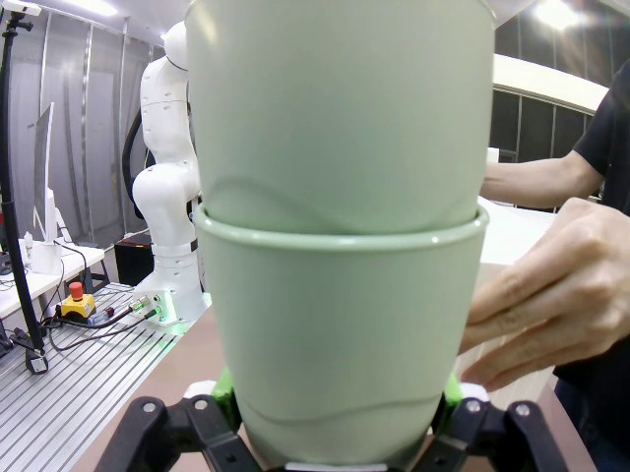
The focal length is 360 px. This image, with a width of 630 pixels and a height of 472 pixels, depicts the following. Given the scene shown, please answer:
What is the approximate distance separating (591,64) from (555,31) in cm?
88.7

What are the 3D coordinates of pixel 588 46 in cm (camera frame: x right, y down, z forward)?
(487.8, -358.5, 416.8)

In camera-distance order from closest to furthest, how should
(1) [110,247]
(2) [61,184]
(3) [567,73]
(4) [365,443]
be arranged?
(4) [365,443]
(2) [61,184]
(1) [110,247]
(3) [567,73]

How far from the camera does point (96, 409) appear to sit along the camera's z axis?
0.525 meters

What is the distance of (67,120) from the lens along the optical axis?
8.850 feet

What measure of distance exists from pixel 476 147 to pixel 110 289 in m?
1.147

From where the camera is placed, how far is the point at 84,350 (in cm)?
68.9

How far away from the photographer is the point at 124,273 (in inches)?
82.89

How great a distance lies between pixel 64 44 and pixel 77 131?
0.919m

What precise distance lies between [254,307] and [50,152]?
3.596 meters

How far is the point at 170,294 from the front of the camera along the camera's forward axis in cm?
83.2

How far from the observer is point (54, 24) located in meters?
2.106

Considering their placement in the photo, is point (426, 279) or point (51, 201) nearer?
point (426, 279)

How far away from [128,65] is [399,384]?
4.669 m

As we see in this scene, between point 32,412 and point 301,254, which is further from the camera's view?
point 32,412

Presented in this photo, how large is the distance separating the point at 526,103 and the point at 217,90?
6.587 m

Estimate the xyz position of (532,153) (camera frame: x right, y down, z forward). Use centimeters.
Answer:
(379.2, -163.6, 521.4)

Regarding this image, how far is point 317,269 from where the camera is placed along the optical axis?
6.2cm

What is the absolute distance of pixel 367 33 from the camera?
4.9 centimetres

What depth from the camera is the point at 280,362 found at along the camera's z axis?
7.3 cm

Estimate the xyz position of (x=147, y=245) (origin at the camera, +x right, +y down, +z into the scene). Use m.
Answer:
(-1.053, -0.015, 2.063)

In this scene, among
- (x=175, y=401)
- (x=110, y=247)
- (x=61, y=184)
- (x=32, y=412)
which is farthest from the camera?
(x=110, y=247)

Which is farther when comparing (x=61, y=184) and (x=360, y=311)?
(x=61, y=184)
